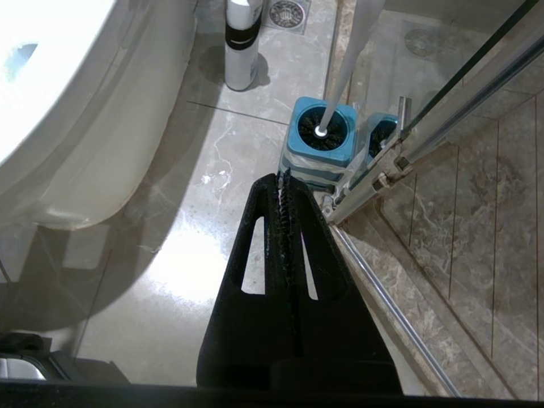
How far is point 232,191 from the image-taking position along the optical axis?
0.712m

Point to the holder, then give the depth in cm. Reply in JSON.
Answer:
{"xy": [320, 128], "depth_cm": 57.9}

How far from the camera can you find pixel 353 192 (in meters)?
0.535

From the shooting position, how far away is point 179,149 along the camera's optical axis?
720 mm

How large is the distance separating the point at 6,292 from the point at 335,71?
765 millimetres

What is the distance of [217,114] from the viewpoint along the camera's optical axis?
2.469ft

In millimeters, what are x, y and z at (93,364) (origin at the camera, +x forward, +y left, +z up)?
(588, 301, -271)

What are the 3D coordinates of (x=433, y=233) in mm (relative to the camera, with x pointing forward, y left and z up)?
(709, -301, -55)

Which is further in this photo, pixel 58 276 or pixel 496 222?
pixel 496 222

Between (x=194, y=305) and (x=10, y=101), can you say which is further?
(x=194, y=305)

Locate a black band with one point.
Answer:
[241,45]

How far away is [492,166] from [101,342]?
2.717 ft

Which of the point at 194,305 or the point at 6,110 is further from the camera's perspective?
the point at 194,305

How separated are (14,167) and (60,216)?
1.053 ft

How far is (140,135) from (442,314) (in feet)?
2.028

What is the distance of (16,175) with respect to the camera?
30.3 centimetres

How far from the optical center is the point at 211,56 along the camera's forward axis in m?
0.790

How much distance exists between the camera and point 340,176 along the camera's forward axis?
2.007ft

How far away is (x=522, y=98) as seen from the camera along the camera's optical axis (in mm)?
837
